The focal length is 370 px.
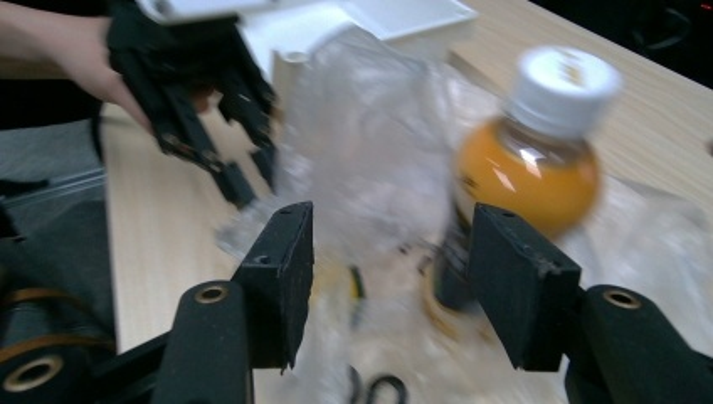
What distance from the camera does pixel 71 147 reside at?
130.7 cm

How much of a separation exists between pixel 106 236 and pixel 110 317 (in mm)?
85

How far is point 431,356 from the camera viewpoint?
8.56 inches

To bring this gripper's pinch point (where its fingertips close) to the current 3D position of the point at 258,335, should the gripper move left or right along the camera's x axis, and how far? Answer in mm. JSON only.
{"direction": "left", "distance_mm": 28}

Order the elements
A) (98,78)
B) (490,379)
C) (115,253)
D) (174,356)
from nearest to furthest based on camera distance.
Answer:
(174,356)
(490,379)
(98,78)
(115,253)

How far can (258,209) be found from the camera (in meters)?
0.207

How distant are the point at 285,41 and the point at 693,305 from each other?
480 mm

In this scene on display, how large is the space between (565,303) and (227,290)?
2.51 inches

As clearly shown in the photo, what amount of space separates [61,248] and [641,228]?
52.9 cm

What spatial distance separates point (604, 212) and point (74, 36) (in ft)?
1.214

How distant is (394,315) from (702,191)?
11.22 inches

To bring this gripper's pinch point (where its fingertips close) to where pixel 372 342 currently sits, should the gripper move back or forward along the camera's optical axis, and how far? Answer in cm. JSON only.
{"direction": "forward", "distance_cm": 10.7}

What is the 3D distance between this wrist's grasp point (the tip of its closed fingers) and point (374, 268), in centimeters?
15.2

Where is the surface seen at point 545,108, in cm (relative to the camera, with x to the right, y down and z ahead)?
(6.1, -3.0, 11.7)

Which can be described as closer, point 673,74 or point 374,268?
point 374,268

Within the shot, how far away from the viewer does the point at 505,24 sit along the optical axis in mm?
508

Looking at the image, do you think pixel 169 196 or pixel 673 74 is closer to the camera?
pixel 169 196

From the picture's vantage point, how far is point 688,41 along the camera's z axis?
1.323m

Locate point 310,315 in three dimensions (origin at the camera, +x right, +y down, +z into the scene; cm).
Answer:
(-2.9, 7.3, 23.5)

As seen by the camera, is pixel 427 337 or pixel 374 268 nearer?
pixel 427 337

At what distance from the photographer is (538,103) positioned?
0.117 meters

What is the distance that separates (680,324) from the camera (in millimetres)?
210

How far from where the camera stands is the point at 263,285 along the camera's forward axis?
7.0cm

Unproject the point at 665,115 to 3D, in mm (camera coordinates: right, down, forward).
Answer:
(314, -88, 369)

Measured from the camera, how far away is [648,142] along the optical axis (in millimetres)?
342

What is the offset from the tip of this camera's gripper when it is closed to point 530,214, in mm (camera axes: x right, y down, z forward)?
(56, -2, 22)

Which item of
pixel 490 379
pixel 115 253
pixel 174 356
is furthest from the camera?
pixel 115 253
